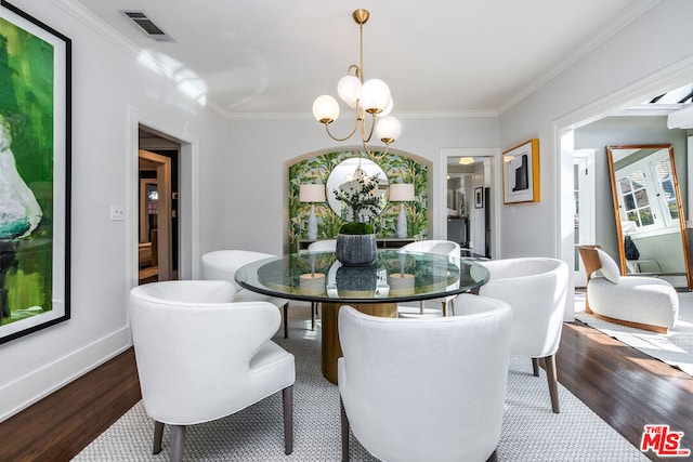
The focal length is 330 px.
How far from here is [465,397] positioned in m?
0.95

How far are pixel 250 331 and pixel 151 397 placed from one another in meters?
0.44

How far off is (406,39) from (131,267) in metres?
2.83

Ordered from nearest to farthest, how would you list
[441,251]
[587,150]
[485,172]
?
[441,251] < [587,150] < [485,172]

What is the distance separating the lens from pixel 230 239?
4.47m

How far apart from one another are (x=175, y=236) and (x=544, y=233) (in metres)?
5.10

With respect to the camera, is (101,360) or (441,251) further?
(441,251)

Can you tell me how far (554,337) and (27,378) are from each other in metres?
2.90

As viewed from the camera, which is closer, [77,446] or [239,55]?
[77,446]

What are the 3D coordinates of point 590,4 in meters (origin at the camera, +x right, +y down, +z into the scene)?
(1.61, -1.49, 2.17)

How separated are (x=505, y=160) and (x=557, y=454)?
3.50 m

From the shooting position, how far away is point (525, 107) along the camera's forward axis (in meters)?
3.72

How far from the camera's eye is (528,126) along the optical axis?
366cm

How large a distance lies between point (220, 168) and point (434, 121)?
2.90 m

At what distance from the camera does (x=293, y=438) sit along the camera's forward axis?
5.14 feet

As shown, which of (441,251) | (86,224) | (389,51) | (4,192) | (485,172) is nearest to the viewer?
(4,192)

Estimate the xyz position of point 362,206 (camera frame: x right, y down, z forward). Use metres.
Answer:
(0.10, -0.16, 2.06)

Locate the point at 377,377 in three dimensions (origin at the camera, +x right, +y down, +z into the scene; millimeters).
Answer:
(92, 434, 976)

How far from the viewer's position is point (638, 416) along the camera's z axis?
171 cm

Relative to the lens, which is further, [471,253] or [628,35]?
[471,253]

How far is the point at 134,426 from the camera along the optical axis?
166 centimetres

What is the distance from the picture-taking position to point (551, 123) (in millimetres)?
3238

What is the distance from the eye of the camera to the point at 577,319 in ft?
10.7
